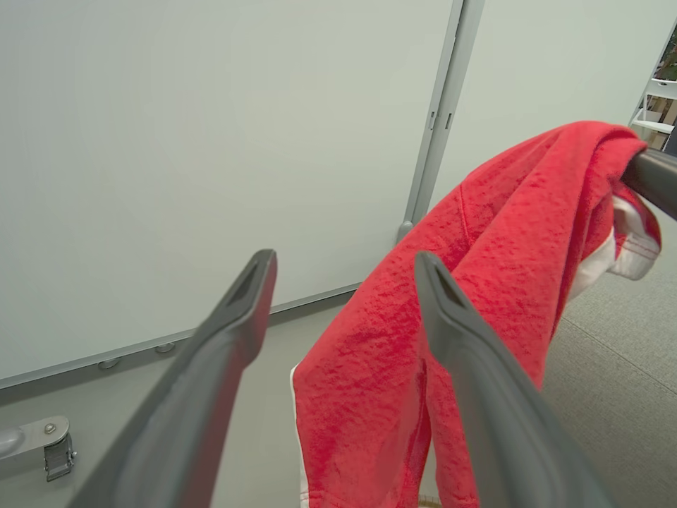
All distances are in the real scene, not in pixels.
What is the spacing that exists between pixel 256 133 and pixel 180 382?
0.543m

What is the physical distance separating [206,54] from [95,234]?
0.307m

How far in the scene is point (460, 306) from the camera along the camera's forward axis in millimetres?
87

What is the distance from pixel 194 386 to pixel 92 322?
0.630 m

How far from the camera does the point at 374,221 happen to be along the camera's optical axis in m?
0.795

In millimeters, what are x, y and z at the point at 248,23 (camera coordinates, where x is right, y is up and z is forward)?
(-126, 324, 464)

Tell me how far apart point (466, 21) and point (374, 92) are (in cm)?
24.7

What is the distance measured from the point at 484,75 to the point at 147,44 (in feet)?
2.204

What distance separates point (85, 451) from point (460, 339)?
0.690m

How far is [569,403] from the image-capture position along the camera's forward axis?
1.392 feet

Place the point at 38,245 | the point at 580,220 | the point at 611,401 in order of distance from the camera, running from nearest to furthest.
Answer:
the point at 580,220
the point at 611,401
the point at 38,245

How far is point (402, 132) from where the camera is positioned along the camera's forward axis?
0.710 meters

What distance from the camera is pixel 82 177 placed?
45.1cm

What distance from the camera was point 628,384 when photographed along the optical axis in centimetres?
38.6

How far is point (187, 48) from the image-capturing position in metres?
0.440

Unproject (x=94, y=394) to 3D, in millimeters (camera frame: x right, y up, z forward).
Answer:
(-447, -257, 616)

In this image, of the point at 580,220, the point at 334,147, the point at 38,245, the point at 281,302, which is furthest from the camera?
the point at 281,302

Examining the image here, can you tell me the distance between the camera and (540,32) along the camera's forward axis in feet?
2.506

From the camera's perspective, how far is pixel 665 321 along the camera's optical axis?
0.420m

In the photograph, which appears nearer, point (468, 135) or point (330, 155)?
point (330, 155)

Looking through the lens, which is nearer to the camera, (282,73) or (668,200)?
(668,200)

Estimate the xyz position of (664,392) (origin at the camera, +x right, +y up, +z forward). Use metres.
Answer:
(0.359, -0.153, 0.367)

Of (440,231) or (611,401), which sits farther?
(611,401)
